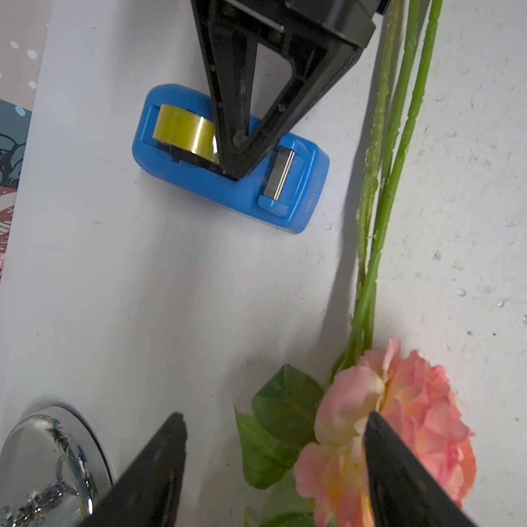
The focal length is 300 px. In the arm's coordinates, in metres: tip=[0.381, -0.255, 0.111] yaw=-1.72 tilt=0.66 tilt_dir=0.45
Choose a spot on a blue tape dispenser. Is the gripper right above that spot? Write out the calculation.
Blue tape dispenser: pixel (275, 194)
Spot straight below the gripper: (336, 353)
Error right in the picture ≈ -0.021 m
Error up in the picture ≈ 0.086 m
Picture right, in the arm's axes = (cos(yaw), sin(yaw)) = (cos(-1.72), sin(-1.72)) = (-0.149, -0.989)
Picture up, in the arm's axes = (-sin(yaw), cos(yaw)) = (0.989, -0.149)
Move = error right × picture right + error up × picture up = -0.021 × (-0.149, -0.989) + 0.086 × (0.989, -0.149) = (0.088, 0.008) m
Goal = tip + move = (0.381, -0.255) + (0.088, 0.008) = (0.469, -0.247) m
Distance to move = √(0.088² + 0.008²) = 0.088 m
Lined up (within 0.02 m)? 0.088 ≥ 0.02, so no
